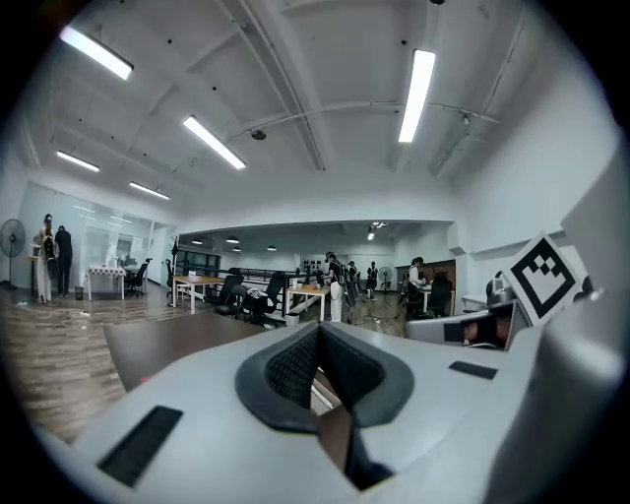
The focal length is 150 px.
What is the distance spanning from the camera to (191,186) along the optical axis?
359.1 centimetres

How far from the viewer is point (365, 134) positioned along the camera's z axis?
204.1cm

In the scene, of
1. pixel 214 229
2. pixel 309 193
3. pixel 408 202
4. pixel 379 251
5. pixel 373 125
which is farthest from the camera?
pixel 379 251

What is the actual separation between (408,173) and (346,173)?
4.094ft

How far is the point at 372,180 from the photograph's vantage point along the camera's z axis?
267.5 cm

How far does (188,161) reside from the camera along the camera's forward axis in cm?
257.5

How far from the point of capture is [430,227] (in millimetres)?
3478

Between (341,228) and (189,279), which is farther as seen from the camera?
(341,228)

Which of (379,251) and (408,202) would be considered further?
(379,251)

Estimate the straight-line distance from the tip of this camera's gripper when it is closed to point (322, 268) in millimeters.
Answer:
4623

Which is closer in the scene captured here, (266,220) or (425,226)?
(266,220)

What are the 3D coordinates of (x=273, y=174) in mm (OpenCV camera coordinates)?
(-1018, -1825, 3256)

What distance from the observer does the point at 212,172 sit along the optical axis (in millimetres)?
3125

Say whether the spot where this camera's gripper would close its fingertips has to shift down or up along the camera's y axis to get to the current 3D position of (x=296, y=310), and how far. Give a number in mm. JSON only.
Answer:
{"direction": "down", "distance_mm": 1378}

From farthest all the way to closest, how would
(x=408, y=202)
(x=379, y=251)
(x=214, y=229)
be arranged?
1. (x=379, y=251)
2. (x=214, y=229)
3. (x=408, y=202)

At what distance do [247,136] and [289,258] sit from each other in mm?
3496

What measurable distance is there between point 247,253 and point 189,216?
7.955 ft

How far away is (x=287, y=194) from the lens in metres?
3.105

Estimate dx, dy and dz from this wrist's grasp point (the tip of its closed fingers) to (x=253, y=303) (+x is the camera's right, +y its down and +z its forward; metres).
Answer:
(-1.066, 0.846, 2.230)

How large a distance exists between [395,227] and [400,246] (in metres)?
0.636

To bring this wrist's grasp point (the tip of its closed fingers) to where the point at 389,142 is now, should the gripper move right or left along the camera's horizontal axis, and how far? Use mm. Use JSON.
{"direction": "right", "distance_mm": 1285}

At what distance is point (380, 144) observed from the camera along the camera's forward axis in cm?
219.3

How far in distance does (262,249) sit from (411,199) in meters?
4.650

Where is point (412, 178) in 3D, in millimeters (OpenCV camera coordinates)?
(1925, -1435, 2471)

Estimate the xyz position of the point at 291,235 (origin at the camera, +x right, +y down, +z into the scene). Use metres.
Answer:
(-0.793, -0.503, 4.870)

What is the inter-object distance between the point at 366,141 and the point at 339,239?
3118 mm

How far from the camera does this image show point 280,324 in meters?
2.685
